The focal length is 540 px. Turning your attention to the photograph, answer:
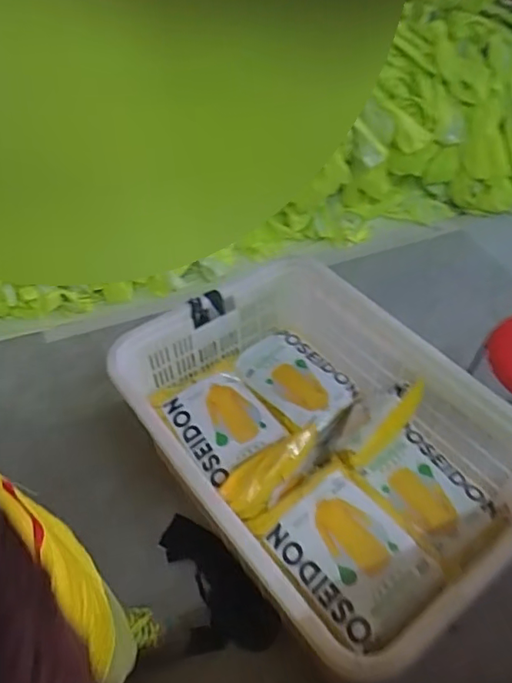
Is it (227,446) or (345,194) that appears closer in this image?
(227,446)

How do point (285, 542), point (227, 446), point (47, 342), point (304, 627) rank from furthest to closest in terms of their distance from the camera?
point (47, 342)
point (227, 446)
point (285, 542)
point (304, 627)

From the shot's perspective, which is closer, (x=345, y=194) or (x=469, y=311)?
(x=469, y=311)

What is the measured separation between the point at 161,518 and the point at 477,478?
0.725 m

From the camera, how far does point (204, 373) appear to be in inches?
51.24

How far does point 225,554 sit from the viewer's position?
1.218m

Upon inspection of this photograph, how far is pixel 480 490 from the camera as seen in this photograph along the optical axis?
1122 mm

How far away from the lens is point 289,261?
1.308 metres

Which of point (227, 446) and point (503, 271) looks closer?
point (227, 446)

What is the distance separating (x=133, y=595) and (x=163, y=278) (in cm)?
94.9

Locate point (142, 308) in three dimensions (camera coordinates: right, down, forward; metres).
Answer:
(-0.369, -0.109, 1.754)

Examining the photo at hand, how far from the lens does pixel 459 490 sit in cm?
111.2

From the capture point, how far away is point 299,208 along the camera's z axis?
197.3cm

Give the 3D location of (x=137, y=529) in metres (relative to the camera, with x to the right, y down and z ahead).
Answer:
(-0.285, 0.454, 1.303)

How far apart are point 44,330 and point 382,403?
1103 millimetres

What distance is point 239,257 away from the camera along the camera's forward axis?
194.7 cm

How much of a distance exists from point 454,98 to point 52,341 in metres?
1.769

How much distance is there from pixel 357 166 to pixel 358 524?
138.3 cm

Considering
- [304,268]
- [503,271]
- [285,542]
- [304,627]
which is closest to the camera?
[304,627]

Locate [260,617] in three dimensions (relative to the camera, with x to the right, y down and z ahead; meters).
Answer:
(0.009, 0.575, 1.125)

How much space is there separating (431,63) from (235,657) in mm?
2091

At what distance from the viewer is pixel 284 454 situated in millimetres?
1023

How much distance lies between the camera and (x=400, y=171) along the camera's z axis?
2.028 meters
